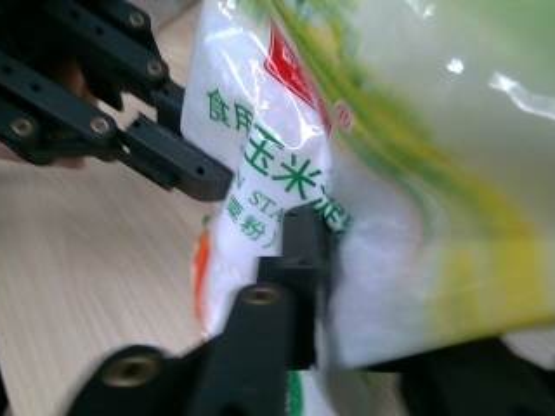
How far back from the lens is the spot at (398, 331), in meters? 0.066
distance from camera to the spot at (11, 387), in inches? 8.5
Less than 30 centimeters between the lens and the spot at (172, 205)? yes
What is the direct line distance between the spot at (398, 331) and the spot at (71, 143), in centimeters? 12.5
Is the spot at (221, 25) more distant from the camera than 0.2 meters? no
